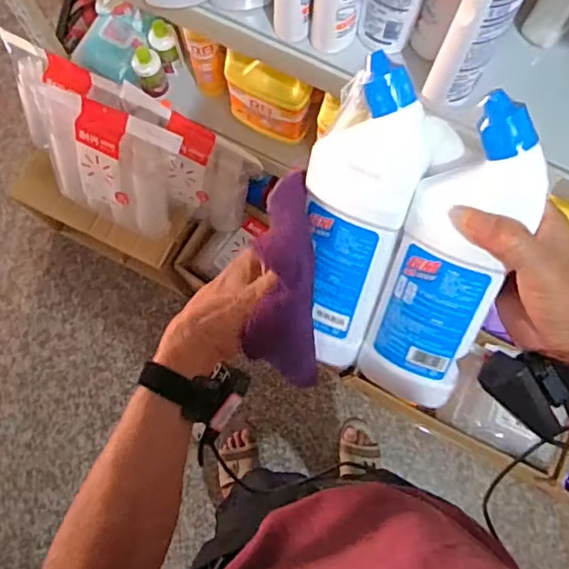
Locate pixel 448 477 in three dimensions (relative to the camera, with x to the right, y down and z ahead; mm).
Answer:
(428, 502, 1453)

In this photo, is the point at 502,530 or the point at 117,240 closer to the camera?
the point at 117,240

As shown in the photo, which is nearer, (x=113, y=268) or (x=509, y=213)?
(x=509, y=213)

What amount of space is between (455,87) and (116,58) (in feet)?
2.329

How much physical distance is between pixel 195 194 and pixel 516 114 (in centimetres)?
89.5

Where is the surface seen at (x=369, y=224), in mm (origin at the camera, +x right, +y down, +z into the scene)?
(62, -44, 404)

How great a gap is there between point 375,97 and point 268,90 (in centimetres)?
58.2

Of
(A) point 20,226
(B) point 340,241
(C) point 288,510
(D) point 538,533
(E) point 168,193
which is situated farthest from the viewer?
(A) point 20,226

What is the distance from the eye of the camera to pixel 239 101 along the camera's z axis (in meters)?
0.988

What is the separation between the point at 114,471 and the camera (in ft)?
1.386

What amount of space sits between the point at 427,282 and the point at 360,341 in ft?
0.317

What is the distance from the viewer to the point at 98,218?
126.9 cm

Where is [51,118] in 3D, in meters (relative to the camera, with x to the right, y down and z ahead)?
(-0.472, -0.337, 1.127)

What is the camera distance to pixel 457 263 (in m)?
0.388

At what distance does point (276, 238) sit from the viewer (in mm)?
401

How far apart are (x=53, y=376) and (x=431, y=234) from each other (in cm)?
134.7

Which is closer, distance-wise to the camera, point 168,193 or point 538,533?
point 168,193

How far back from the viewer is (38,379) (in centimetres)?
148.3

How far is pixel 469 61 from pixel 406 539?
1.587ft

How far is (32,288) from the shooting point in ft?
5.073

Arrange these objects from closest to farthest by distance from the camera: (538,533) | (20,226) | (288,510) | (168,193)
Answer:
(288,510) < (168,193) < (538,533) < (20,226)

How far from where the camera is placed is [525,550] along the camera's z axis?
4.645ft

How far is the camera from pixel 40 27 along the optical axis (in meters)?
1.022
